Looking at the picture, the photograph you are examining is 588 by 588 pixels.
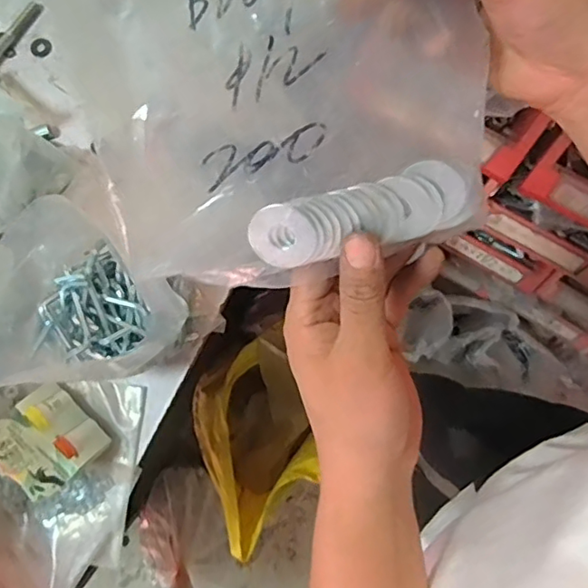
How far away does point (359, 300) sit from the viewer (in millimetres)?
278

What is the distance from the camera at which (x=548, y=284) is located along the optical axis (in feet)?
3.368

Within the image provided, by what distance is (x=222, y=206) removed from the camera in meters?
0.272

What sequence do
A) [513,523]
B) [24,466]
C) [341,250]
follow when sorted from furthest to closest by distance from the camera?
[24,466], [513,523], [341,250]

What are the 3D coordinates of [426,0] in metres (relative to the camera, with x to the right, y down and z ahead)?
(0.059, -0.133, 0.239)

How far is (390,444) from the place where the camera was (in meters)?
0.287

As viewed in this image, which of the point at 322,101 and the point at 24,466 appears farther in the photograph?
the point at 24,466

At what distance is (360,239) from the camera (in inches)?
10.91

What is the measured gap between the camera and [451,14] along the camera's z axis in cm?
24.4

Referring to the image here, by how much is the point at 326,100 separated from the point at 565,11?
0.341ft

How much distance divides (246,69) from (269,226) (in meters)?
0.079

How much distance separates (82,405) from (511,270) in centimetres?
75.4

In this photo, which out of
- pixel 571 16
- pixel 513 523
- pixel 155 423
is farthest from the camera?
pixel 155 423

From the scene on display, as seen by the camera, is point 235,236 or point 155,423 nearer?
point 235,236

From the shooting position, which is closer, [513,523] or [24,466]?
[513,523]

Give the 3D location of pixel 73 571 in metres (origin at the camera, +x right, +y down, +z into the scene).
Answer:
(-0.230, 0.284, 0.613)

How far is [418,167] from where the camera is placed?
0.269 metres

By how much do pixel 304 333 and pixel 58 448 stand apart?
0.411 m

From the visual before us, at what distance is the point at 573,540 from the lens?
26.7 centimetres

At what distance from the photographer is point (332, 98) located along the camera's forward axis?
249 millimetres

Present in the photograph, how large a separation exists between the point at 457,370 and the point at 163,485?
764mm

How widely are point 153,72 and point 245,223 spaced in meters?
0.084

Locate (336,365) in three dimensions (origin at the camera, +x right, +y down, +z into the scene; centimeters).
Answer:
(2.1, 3.5, 28.9)
